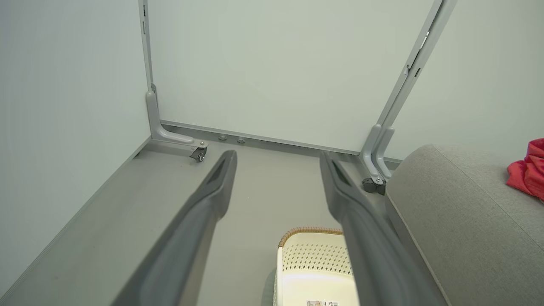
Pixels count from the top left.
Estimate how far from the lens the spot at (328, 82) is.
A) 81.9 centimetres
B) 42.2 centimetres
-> A)
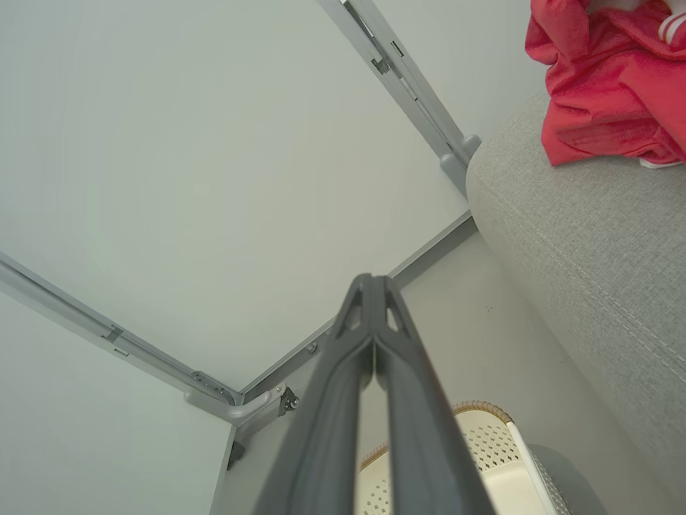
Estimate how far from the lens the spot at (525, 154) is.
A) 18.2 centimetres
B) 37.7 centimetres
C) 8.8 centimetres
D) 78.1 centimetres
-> B)
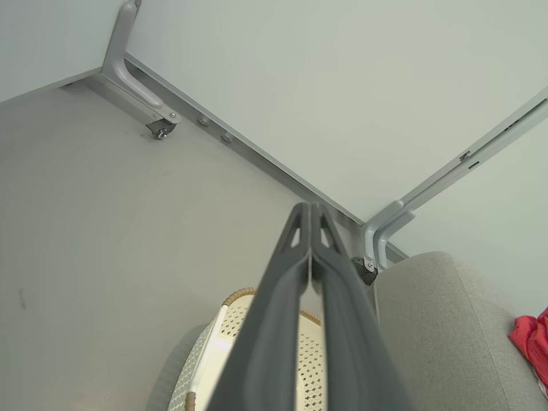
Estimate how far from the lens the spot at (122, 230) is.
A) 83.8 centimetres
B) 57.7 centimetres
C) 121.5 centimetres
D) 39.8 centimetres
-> B)
